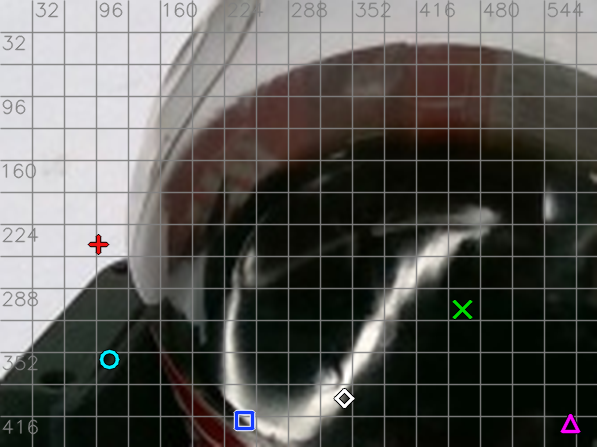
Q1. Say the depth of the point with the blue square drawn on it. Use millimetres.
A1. 70 mm

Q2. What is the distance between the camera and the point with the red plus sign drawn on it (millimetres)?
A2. 257 mm

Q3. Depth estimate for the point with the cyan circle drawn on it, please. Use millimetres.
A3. 82 mm

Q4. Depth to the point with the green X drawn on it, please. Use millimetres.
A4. 66 mm

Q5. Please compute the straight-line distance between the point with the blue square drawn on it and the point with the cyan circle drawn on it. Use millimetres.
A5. 19 mm

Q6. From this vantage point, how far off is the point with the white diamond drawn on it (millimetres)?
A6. 67 mm

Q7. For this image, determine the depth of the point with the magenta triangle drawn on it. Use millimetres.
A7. 65 mm

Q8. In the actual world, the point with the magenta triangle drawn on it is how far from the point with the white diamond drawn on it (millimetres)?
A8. 20 mm

